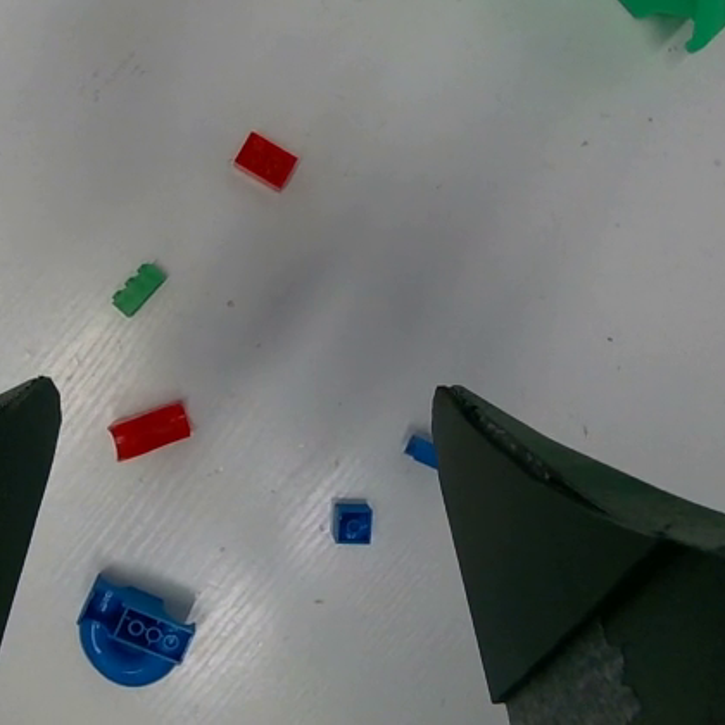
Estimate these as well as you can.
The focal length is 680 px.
my fingertips and the small green brick, less than 2.7 inches apart?
Answer:
no
